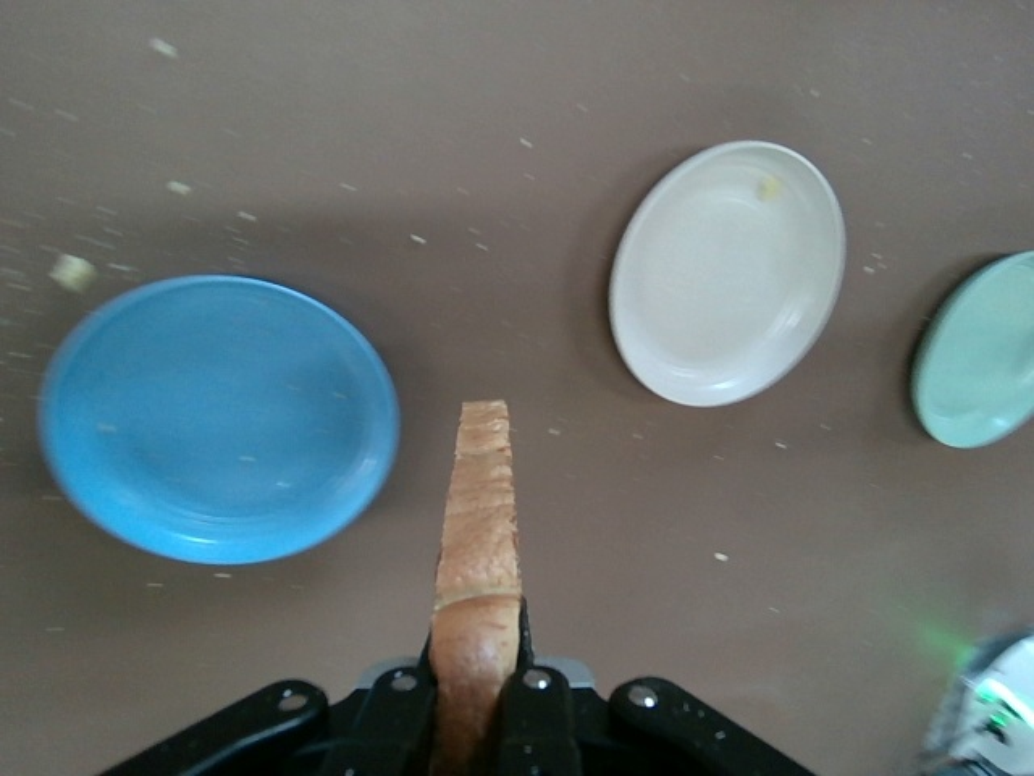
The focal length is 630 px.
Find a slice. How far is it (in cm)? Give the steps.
Location: (475, 623)
Opposite edges: (435, 586), (520, 591)
Size in the image = sqrt((520 - 435)^2 + (591 - 586)^2) = 85 px
Physical size ≈ 1.8 cm
Distance from the camera = focal length * physical size / size in the image = 630 * 1.8 / 85 = 13.3 cm
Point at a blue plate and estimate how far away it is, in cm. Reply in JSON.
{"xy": [220, 413], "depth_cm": 40.0}
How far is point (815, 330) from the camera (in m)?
0.506
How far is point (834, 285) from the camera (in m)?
0.495
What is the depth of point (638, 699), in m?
0.108
